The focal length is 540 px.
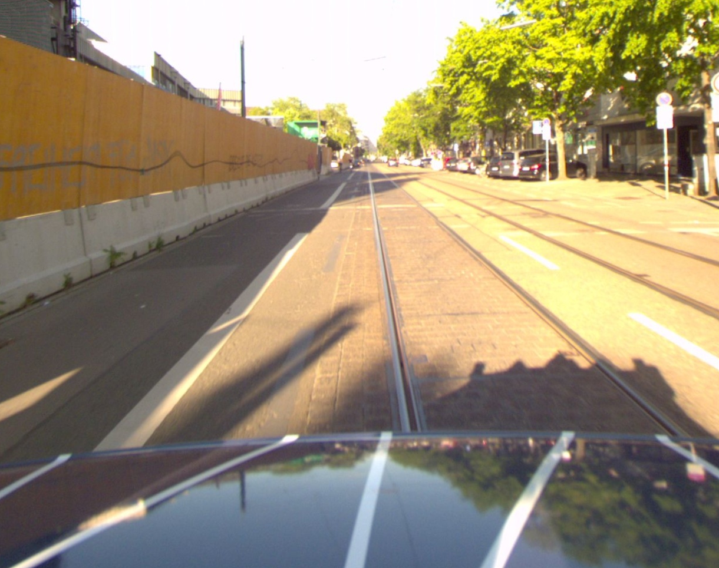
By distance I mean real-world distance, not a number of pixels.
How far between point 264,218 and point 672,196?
1364cm

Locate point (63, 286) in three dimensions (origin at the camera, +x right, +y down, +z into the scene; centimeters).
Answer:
(-378, -2, 728)

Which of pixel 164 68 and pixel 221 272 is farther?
pixel 164 68

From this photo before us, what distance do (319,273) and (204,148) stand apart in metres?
6.93

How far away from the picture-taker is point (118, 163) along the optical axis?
8648mm

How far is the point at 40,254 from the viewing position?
691 centimetres

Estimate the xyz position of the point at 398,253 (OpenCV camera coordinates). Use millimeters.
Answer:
(692, -553, 9309)

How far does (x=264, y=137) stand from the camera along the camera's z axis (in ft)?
65.9

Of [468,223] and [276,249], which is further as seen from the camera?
[468,223]

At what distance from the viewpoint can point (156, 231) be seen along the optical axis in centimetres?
1032

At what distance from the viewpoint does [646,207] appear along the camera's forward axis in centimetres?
1585

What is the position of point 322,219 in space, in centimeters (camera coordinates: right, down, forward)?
(-101, -184, 1504)

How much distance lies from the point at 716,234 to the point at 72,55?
44.8 metres

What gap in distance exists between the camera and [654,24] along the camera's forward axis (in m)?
14.0

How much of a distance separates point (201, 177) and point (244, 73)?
24829 millimetres

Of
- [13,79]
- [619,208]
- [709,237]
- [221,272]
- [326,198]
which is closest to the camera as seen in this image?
[13,79]

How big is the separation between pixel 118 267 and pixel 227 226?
619cm

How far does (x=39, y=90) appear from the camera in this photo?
638 centimetres

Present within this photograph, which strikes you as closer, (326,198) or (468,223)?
(468,223)

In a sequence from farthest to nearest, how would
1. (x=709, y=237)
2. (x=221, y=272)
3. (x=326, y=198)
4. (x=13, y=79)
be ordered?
(x=326, y=198) → (x=709, y=237) → (x=221, y=272) → (x=13, y=79)

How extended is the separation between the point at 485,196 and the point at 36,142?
642 inches

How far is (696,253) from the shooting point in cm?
835

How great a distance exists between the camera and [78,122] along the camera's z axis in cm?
724
